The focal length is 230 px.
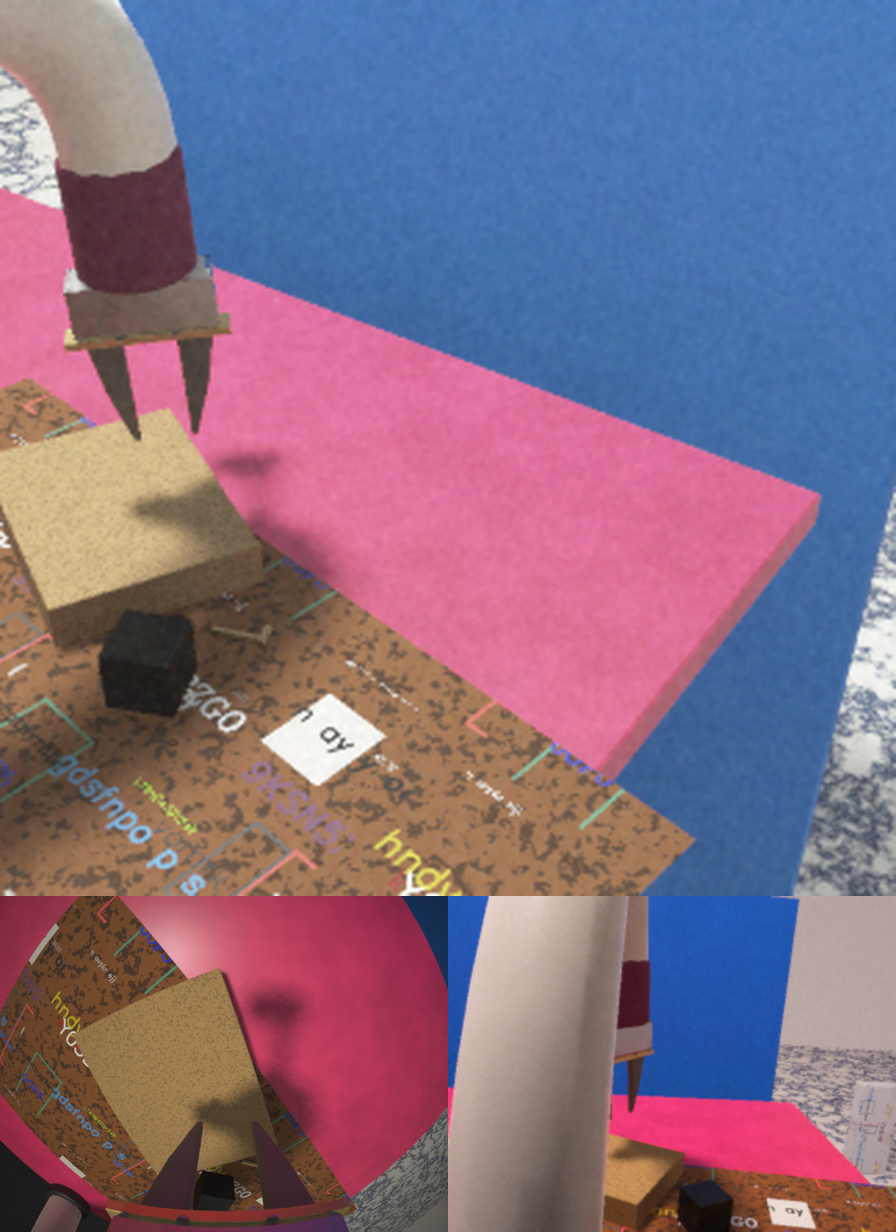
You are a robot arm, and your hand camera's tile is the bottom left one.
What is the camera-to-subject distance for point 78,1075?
0.213 meters

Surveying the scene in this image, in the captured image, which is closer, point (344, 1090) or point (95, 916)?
point (95, 916)

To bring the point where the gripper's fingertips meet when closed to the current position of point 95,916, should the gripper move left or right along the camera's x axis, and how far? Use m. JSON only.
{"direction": "left", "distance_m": 0.123}

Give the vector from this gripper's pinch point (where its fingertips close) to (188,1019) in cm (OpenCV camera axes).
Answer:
(-2.9, -7.5, 1.7)

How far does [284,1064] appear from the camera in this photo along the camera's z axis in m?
0.217

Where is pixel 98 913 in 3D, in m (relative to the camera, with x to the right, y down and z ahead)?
(-0.117, -0.140, 0.156)

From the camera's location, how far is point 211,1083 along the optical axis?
0.186 meters

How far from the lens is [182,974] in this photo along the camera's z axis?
18.3 cm

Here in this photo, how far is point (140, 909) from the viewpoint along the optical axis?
6.26 inches

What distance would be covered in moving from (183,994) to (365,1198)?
2316 millimetres

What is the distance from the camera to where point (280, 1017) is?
20.0cm

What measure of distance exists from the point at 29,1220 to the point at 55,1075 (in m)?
0.439

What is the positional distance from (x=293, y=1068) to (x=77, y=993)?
22.8 cm

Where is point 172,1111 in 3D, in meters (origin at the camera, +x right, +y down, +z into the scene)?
(-0.046, 0.042, 0.195)

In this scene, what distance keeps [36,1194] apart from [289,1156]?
593 millimetres

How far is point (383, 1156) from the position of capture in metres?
0.283

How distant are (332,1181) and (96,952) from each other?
0.424 meters

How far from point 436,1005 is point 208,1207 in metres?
0.390

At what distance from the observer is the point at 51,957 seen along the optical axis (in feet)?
0.544

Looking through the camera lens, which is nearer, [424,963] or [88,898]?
[88,898]

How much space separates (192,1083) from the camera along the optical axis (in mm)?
186

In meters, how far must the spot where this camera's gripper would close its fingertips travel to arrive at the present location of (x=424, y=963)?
0.290

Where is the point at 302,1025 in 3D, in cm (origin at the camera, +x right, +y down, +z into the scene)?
(7.5, -3.6, 20.4)
